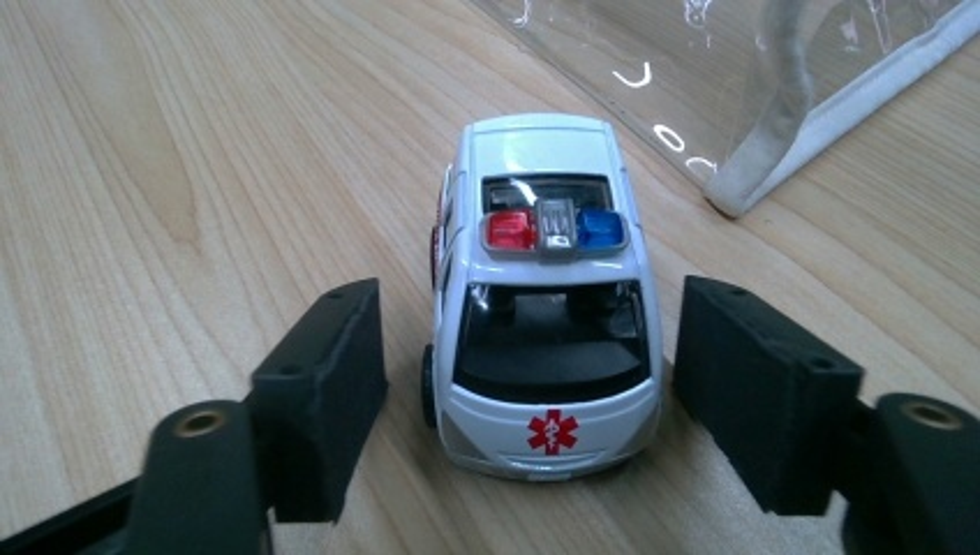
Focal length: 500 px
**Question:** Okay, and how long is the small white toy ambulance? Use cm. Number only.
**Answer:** 7

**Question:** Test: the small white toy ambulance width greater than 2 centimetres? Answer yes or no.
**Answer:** yes

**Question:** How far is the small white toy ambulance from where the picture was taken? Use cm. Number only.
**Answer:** 9

